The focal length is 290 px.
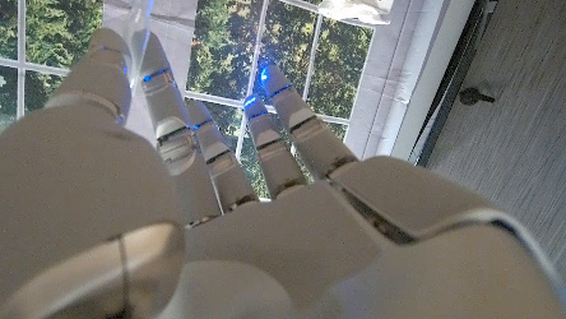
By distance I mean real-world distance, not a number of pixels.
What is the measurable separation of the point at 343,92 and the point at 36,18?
590mm

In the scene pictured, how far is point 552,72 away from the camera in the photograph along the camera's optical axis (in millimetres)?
1314

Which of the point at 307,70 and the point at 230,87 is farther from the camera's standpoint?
the point at 307,70

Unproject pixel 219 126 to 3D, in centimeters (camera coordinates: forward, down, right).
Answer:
(55.6, -6.1, -12.9)

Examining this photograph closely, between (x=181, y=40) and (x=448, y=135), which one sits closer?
(x=181, y=40)

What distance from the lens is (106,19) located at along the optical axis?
0.413 metres

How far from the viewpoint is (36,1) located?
36.9 cm

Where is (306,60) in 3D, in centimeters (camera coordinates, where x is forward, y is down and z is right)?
(59.4, -19.0, 4.5)

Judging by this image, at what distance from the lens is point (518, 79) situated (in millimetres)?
1413

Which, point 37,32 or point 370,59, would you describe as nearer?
point 37,32

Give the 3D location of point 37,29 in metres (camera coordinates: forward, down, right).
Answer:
(0.380, -0.187, -0.386)

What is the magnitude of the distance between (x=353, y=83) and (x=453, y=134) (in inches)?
48.07

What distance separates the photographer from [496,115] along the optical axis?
4.867 ft

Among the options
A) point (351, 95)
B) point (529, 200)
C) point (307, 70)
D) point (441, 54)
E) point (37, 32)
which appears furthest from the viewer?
point (441, 54)

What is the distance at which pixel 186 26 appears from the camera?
469mm

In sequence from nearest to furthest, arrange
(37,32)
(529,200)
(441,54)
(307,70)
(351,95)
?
(37,32) < (307,70) < (351,95) < (529,200) < (441,54)

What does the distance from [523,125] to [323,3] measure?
127.1 cm

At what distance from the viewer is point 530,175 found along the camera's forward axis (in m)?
1.362

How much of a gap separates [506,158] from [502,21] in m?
0.588

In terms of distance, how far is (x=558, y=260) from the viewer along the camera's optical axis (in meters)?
1.275

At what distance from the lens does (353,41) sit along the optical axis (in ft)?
2.059

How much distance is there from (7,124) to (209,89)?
1.136ft

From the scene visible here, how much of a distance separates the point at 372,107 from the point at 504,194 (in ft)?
3.621
